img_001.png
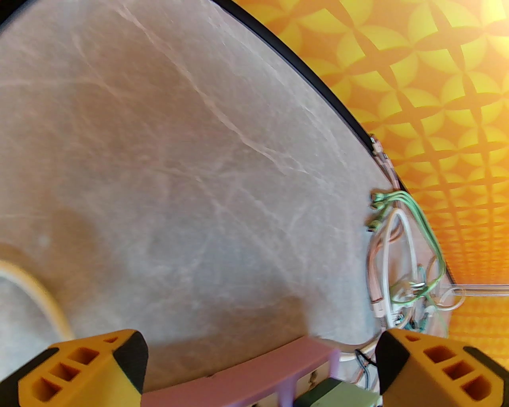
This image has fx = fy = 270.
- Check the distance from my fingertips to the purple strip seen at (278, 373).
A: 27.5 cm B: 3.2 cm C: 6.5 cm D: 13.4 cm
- C
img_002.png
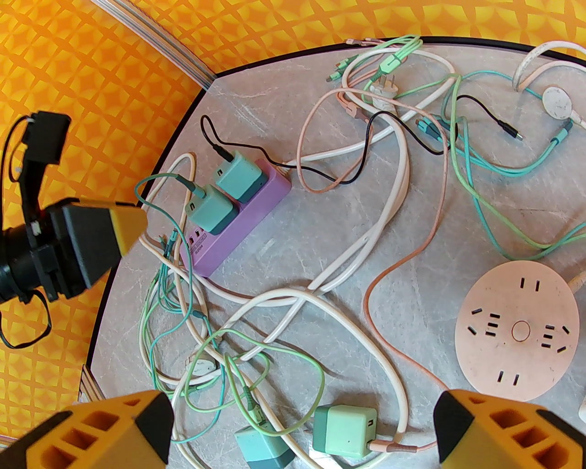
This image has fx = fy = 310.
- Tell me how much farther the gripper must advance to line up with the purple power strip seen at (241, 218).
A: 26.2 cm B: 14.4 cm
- A
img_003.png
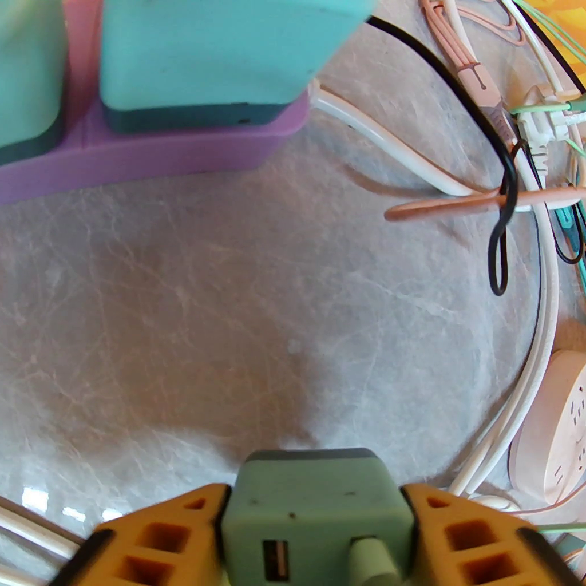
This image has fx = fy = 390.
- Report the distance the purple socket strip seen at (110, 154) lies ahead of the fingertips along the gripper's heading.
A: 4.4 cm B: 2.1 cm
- B
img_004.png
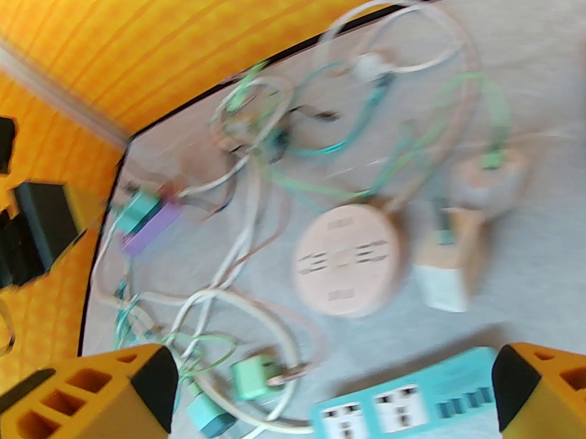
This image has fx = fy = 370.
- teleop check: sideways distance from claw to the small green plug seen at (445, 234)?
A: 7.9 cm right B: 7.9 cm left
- A
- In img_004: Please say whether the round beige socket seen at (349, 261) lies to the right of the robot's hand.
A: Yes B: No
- A
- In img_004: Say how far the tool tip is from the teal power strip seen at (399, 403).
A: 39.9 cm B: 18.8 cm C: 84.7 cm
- B
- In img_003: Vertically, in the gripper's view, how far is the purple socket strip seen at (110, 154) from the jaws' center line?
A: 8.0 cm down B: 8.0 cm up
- B
